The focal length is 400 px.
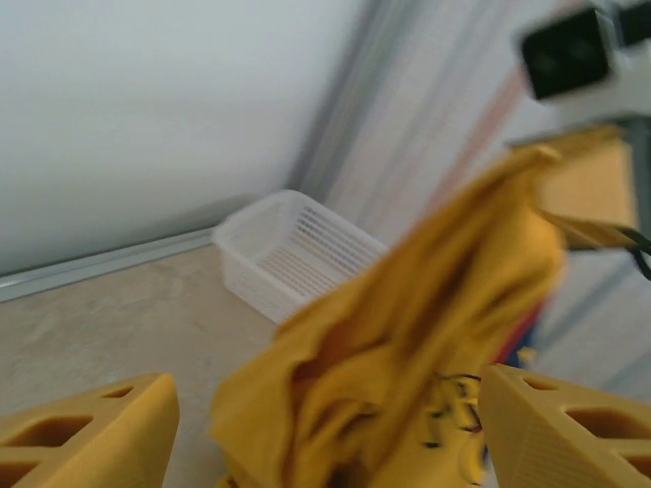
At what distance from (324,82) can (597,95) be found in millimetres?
675

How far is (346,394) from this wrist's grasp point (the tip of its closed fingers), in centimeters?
12.4

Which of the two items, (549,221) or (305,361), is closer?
(549,221)

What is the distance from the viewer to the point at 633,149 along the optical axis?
16.4cm

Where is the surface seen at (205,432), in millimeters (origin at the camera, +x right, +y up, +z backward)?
(-136, -225, -463)

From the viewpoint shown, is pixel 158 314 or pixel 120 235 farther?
pixel 120 235

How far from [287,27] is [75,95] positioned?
1.135ft

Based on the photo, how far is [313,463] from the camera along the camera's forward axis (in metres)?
0.217

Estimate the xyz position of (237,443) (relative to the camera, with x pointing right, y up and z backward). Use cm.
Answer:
(-5.2, -12.6, -24.5)

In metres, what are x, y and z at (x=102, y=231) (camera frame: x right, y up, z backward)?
(-0.361, 0.017, -0.648)

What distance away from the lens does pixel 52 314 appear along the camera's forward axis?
492 mm

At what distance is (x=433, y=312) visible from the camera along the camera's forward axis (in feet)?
0.651

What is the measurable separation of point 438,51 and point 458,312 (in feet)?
2.110

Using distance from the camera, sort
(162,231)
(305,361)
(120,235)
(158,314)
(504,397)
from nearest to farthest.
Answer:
(504,397)
(305,361)
(158,314)
(120,235)
(162,231)

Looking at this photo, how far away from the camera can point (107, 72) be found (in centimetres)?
49.4

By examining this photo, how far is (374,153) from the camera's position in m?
0.809

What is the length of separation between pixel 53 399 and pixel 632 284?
78.7 centimetres

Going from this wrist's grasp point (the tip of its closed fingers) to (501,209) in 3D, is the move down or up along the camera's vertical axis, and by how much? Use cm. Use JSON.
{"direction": "up", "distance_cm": 4.8}

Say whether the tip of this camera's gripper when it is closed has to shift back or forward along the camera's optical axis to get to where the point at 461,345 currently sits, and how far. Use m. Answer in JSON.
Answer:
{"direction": "forward", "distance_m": 0.086}

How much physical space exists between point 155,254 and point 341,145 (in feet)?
1.414

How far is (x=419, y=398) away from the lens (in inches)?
7.59

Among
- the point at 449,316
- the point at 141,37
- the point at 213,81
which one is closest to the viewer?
the point at 449,316

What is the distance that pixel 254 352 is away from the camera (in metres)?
0.573

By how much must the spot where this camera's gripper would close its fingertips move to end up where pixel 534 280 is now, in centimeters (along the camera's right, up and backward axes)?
(8.7, 1.8, -6.9)

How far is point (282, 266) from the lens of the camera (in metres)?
0.743

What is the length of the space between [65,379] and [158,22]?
444 millimetres
